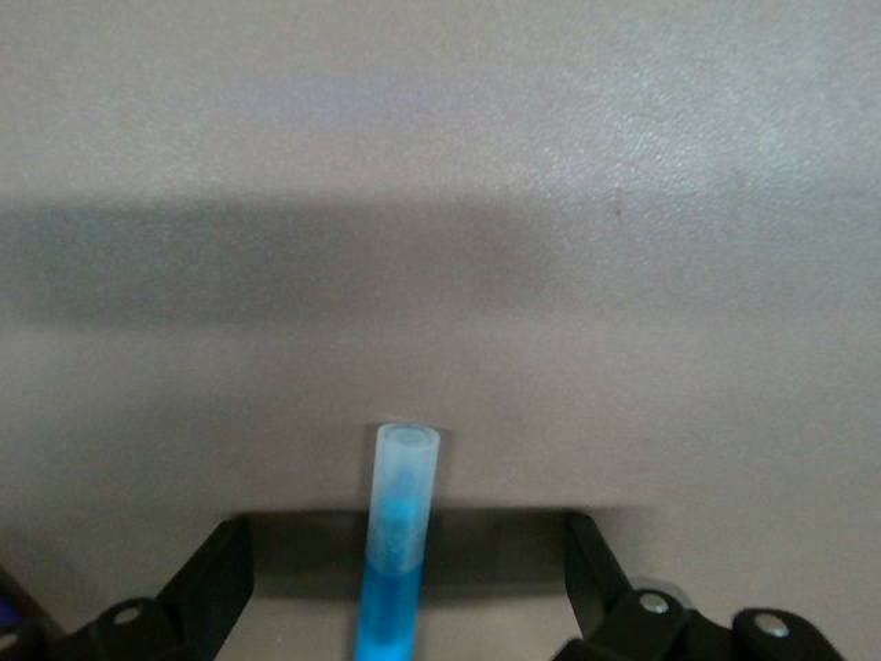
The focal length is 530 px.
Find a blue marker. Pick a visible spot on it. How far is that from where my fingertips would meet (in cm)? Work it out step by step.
Where the fingertips would meet: at (408, 526), depth ≈ 16.4 cm
Blue marker: at (405, 462), depth ≈ 13.1 cm
Ahead = object depth − fingertip depth = 13.1 − 16.4 = -3.3 cm
Right of the fingertips ≈ 0.1 cm
Down from the fingertips ≈ -2.8 cm
Distance = √(ahead² + right² + down²) = √((-3.3)² + 0.1² + (-2.8)²) = 4.3 cm
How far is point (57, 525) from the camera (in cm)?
14.1
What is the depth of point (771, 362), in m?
0.13
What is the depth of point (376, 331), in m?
0.13
